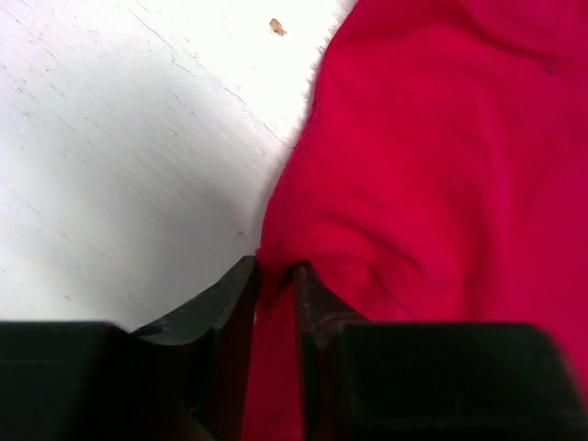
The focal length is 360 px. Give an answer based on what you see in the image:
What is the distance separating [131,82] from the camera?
5.27 inches

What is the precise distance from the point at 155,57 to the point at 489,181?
13.6cm

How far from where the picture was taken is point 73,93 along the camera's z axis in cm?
13.4

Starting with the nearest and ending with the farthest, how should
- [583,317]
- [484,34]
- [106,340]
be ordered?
[106,340], [484,34], [583,317]

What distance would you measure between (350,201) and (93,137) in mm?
102

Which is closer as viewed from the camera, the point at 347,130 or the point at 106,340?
the point at 106,340

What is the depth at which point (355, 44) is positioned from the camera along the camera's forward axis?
0.13 meters

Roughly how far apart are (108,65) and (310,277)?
4.21 inches

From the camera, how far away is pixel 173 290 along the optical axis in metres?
0.15

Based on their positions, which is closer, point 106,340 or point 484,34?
point 106,340

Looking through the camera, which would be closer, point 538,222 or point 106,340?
point 106,340

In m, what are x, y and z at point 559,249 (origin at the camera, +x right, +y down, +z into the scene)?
(0.115, 0.011, 0.151)

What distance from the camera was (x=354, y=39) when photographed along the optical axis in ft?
0.43

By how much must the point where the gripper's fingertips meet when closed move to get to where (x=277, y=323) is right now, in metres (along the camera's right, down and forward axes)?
(0.001, 0.025, 0.002)

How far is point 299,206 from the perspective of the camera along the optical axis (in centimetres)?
14.1

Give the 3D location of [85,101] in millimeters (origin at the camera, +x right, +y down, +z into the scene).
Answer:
(-76, -46, 135)

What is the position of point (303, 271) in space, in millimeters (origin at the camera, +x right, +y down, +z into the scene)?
(6, 17, 131)

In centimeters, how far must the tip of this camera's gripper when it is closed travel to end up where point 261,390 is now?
5.7

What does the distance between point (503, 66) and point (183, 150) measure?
12.5 centimetres

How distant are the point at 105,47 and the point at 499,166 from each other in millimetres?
156

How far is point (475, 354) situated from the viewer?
0.03 meters

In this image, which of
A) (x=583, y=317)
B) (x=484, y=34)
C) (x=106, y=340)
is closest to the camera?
(x=106, y=340)

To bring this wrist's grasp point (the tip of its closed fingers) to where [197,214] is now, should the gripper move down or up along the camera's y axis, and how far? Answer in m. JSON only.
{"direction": "up", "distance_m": 0.021}

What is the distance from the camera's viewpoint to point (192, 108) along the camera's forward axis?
0.14 metres

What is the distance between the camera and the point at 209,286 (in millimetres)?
107

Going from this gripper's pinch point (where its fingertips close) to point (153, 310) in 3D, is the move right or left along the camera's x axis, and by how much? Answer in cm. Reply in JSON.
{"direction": "left", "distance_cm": 5.2}

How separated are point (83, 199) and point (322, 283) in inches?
4.00
